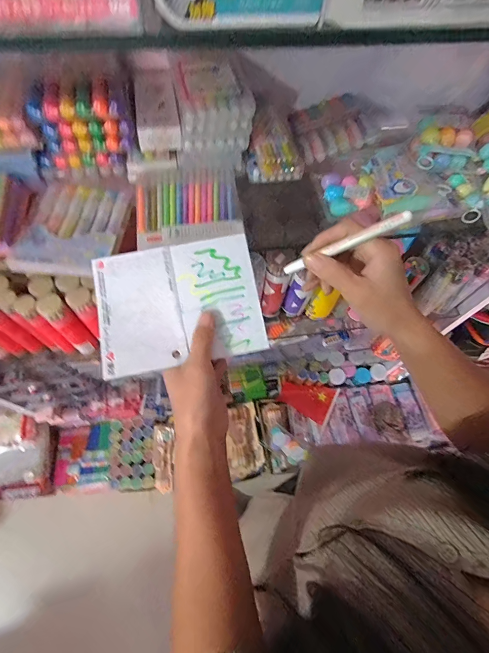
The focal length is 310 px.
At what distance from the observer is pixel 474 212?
47.0 centimetres

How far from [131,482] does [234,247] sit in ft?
3.533

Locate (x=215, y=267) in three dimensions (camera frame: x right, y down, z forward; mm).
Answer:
(-30, -61, 328)

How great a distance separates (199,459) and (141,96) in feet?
1.647

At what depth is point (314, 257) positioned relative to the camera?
279 millimetres

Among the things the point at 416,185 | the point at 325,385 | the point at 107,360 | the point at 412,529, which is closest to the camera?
the point at 412,529

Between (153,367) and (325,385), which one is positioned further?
(325,385)

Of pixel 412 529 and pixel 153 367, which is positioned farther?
pixel 153 367

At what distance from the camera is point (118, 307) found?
0.317 metres

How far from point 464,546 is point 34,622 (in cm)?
186.2

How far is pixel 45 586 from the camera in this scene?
133.0cm

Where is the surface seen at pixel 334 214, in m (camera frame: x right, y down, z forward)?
(0.136, -0.169, 0.476)

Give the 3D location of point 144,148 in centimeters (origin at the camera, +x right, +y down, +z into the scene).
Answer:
(-14.3, -25.4, 44.8)

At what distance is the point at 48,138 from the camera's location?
41.6cm

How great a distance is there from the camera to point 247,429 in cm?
114.4

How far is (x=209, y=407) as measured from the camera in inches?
11.47

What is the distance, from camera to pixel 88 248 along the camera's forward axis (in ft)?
1.331

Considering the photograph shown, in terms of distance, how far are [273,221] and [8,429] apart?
3.530 feet

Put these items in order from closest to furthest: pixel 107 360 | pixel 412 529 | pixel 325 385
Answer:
1. pixel 412 529
2. pixel 107 360
3. pixel 325 385

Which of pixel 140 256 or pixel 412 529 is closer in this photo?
pixel 412 529

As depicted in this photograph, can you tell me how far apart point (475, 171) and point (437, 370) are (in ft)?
1.223

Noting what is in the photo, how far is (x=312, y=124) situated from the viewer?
534mm

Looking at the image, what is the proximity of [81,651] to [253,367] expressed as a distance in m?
1.384
